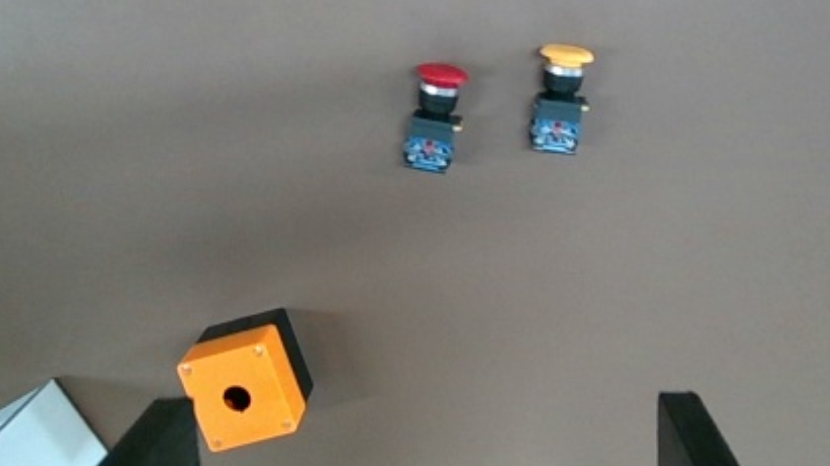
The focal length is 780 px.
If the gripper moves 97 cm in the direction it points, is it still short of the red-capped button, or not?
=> no
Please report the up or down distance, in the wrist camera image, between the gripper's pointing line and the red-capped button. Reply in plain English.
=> In the tool frame, the up-or-down offset from the tool line to the red-capped button is 4.7 cm up.
